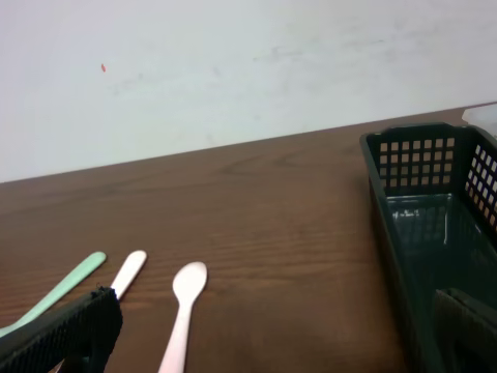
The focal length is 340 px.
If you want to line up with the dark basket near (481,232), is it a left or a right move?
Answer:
right
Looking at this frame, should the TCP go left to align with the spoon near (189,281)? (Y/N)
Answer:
Y
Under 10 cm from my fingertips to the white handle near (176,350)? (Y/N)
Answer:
N
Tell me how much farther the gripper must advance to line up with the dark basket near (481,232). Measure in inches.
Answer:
8.4
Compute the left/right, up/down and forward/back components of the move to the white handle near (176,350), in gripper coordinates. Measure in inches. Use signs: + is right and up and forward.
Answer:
-3.0, -6.6, 4.5
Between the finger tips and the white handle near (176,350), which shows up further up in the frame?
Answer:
the finger tips
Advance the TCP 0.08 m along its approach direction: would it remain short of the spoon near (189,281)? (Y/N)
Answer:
Y
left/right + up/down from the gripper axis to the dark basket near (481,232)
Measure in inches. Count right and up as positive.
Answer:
8.4, -4.6
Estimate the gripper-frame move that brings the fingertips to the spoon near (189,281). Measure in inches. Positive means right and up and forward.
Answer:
-3.2, -6.3, 7.4
